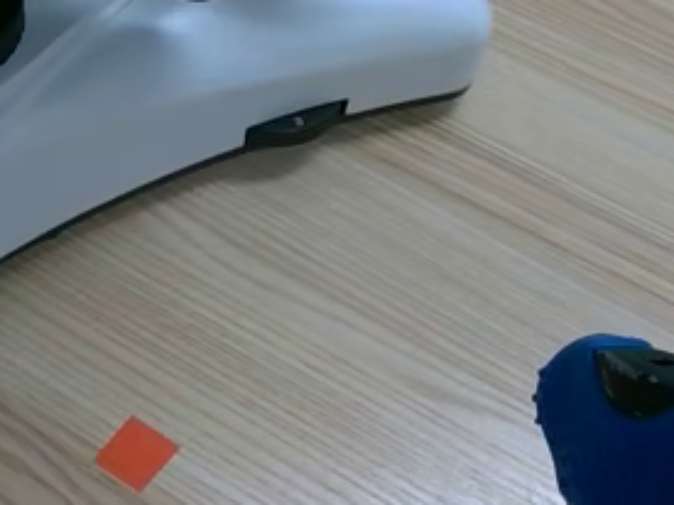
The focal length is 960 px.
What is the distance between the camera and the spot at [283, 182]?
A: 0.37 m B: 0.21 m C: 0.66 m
A
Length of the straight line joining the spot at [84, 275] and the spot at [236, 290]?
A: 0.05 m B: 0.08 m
A
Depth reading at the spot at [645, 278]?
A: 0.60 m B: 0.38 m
B
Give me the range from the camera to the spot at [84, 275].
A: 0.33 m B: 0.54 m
A
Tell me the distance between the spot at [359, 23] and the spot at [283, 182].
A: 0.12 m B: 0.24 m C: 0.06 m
C
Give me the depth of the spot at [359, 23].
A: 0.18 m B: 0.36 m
B
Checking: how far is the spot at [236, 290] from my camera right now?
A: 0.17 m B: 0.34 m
B
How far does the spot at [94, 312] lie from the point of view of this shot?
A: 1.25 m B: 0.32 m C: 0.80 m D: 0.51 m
B
